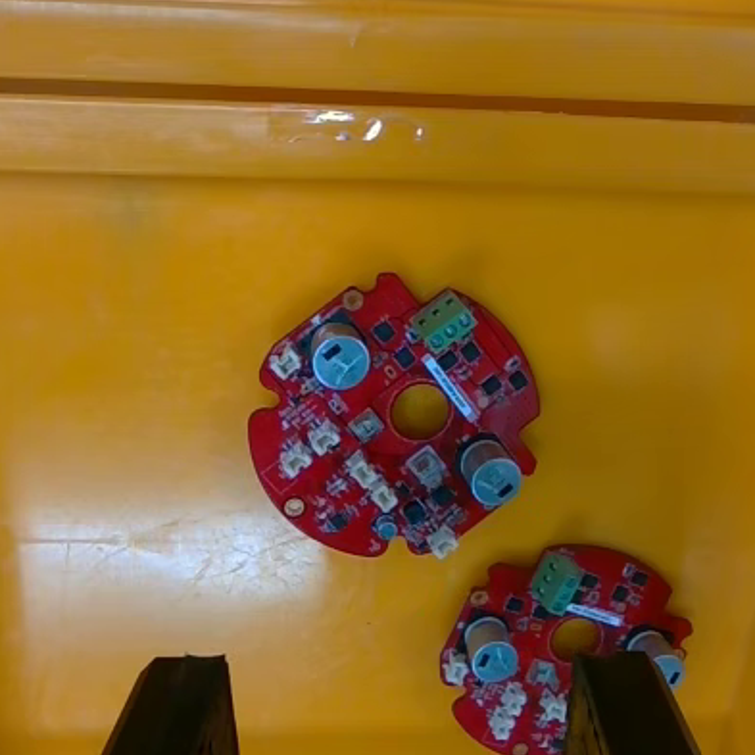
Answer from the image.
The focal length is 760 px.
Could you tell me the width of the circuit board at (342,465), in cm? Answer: ~9 centimeters
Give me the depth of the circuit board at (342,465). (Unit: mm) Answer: ~236 millimeters
